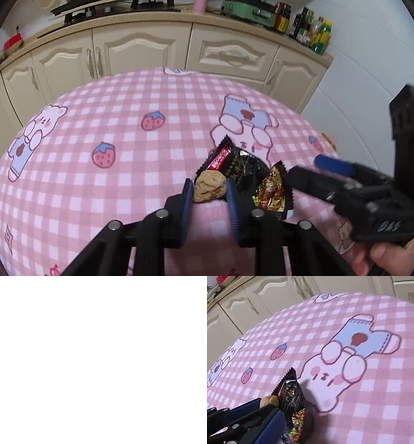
> How far into the scene is the point at (x=241, y=387), counting from the camera?
(A) 2213 mm
(B) 523 mm
(C) 254 mm
(D) 1075 mm
(C)
> Find the depth of the ball seen at (x=269, y=400).
(A) 166 mm
(B) 298 mm
(A)
> Estimate how far from the lens the wrapper seen at (x=296, y=411) is.
(A) 230 mm
(B) 142 mm
(B)
> The point at (x=273, y=413) and the point at (x=343, y=413): which one is nearer to the camera?
(A) the point at (x=343, y=413)
(B) the point at (x=273, y=413)
(B)
> Does the gap between the lens and the point at (x=242, y=309) exceed 400 mm?
(A) Yes
(B) No
(A)
> What's the camera depth reading for the point at (x=379, y=342)?
(A) 171 mm
(B) 289 mm
(A)
